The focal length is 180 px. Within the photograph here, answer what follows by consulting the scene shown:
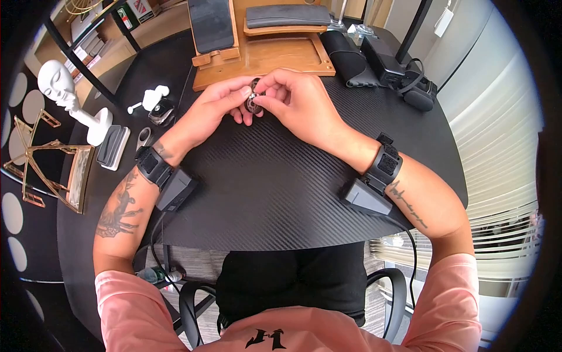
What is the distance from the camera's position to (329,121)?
0.651 feet

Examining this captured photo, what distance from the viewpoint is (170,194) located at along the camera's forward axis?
0.698 ft

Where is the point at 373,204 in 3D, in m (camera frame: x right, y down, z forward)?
(0.123, 0.040, 0.199)

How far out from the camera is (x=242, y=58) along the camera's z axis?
311 millimetres

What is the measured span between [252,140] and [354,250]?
39.0 cm

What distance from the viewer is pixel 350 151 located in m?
0.20

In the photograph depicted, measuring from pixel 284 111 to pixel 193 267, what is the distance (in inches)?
41.49

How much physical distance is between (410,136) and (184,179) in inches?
16.26

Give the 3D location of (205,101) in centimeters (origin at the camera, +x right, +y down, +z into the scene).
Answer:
(-9.2, -9.3, 21.0)

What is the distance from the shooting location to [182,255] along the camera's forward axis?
0.91m

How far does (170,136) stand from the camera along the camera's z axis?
21.3 centimetres

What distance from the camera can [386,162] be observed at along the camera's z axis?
0.18 m

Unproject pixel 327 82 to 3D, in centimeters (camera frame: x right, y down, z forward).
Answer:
(10.0, -17.4, 30.7)

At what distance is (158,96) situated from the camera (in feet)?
0.98

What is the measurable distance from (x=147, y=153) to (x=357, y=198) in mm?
282

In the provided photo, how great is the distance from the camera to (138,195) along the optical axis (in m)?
0.20
